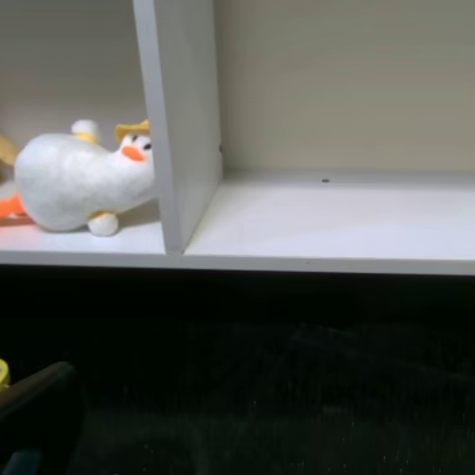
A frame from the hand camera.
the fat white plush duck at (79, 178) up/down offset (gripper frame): down 4 cm
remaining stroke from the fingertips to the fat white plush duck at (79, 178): 23 cm
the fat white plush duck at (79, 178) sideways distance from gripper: left 16 cm
